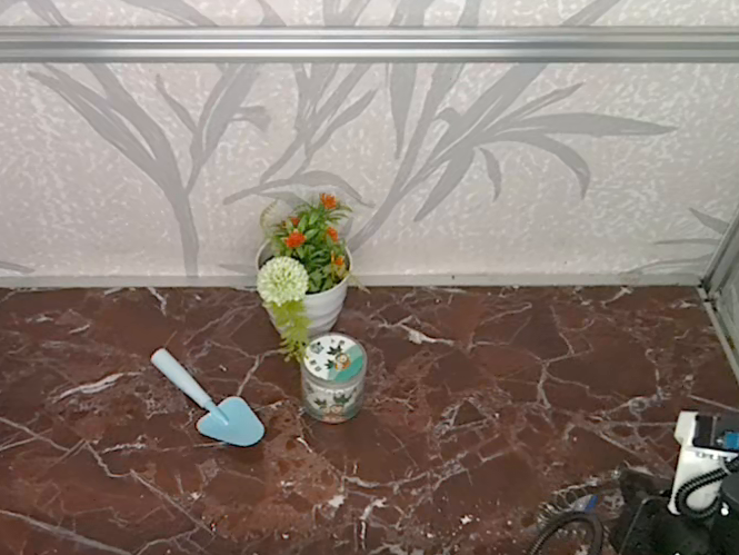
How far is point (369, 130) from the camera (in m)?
1.097
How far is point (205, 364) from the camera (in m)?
1.147
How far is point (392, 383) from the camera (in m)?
1.126
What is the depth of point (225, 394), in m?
1.102
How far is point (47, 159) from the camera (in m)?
1.118
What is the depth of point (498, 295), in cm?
123.6
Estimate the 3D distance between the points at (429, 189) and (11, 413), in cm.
65.8
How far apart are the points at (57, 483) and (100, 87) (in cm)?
50.2
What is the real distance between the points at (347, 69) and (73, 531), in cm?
66.0
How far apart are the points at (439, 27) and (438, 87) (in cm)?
8.2
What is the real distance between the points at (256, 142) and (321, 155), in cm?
9.2
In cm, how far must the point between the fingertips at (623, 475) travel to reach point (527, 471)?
22.2
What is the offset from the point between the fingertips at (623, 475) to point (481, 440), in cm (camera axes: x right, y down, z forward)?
-8.5, -0.9, 24.8
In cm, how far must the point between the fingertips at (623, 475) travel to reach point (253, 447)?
44.2
